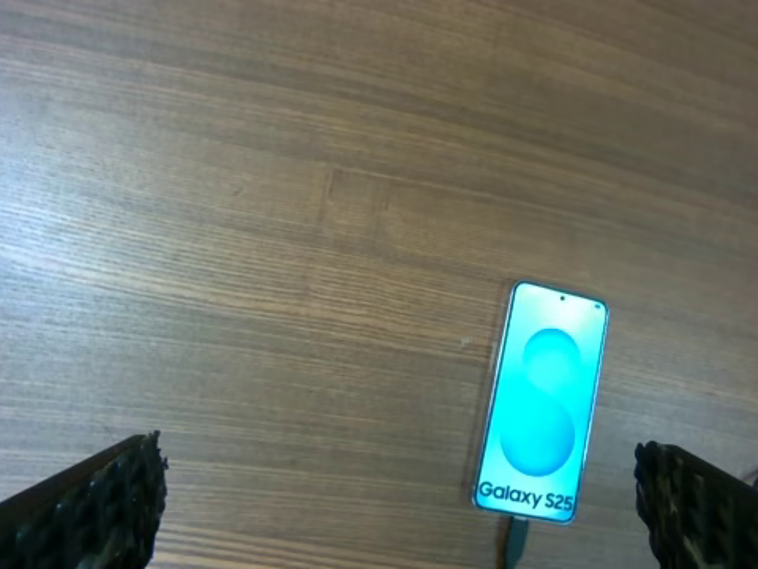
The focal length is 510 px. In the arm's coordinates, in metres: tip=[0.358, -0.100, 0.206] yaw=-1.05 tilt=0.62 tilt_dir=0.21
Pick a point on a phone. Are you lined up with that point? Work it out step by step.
Phone: at (542, 403)
Where the gripper would land, going straight down: (329, 388)
Offset right in the picture ≈ 0.136 m
Offset up in the picture ≈ -0.010 m
Picture right, in the arm's axes = (cos(yaw), sin(yaw)) = (cos(-1.05), sin(-1.05)) = (0.498, -0.867)
Picture up, in the arm's axes = (-sin(yaw), cos(yaw)) = (0.867, 0.498)
Move = offset right × picture right + offset up × picture up = 0.136 × (0.498, -0.867) + (-0.010) × (0.867, 0.498) = (0.059, -0.123) m
Target = tip + move = (0.358, -0.100) + (0.059, -0.123) = (0.417, -0.223) m
Length of the move = √(0.059² + (-0.123)²) = 0.136 m
Lined up (within 0.02 m)? 0.136 ≥ 0.02, so no
